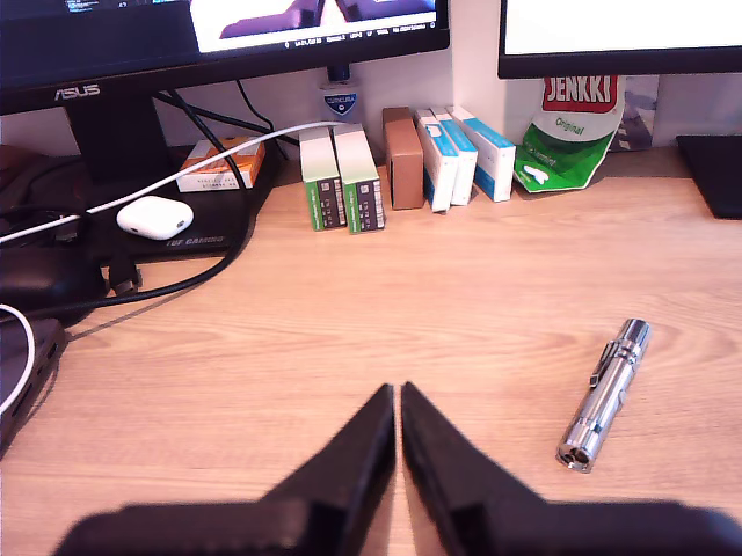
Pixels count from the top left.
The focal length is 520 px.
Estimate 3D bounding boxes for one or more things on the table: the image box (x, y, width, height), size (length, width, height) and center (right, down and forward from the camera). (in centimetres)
1. silver metal flashlight: [558, 319, 94, 154], [10.4, 1.8, 1.5], [12.7, 6.0, 27.8] cm

